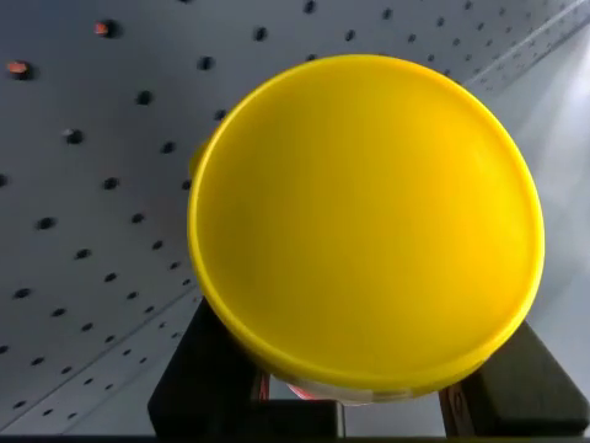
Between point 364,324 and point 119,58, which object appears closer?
point 364,324

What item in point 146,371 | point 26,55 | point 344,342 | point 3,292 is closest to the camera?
point 344,342

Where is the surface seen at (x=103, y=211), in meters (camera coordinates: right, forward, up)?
(-0.087, 0.192, 0.005)

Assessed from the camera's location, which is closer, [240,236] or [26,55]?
[240,236]

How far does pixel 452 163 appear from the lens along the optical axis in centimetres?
7.5

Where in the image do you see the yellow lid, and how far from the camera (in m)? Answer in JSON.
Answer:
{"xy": [364, 222], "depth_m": 0.073}

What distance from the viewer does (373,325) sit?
0.065 metres

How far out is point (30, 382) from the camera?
231 millimetres

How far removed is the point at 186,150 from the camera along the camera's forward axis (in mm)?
199

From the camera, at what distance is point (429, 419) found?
247 millimetres

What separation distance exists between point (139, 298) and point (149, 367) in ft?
0.234

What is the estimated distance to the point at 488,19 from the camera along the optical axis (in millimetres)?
306

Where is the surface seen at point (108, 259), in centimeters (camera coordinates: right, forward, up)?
(-9.4, 21.1, -1.9)

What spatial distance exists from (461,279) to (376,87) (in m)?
0.040

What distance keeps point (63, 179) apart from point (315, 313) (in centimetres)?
14.5

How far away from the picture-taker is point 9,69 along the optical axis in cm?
13.3

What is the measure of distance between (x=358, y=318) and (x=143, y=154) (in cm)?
15.0

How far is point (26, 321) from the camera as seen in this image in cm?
20.2
